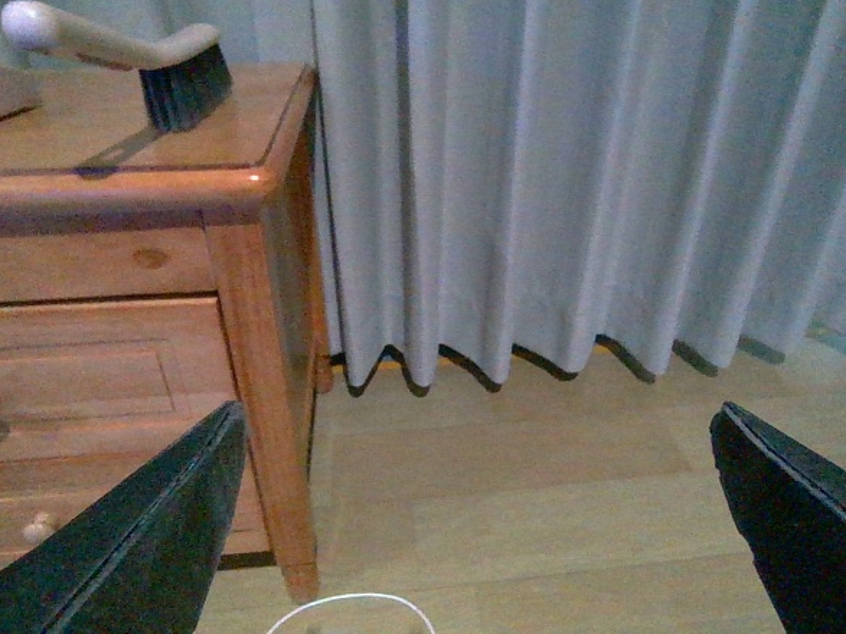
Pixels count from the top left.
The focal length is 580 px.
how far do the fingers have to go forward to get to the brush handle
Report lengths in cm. ~24.5 centimetres.
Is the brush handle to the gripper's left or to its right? Left.
